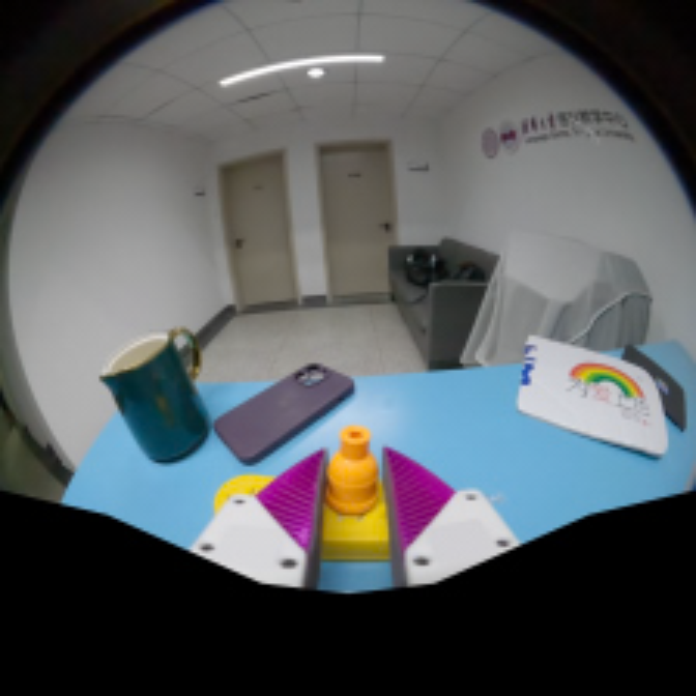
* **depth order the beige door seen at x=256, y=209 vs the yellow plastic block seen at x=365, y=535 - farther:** The beige door
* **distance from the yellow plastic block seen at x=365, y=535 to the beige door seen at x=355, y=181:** 138 inches
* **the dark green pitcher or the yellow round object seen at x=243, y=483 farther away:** The dark green pitcher
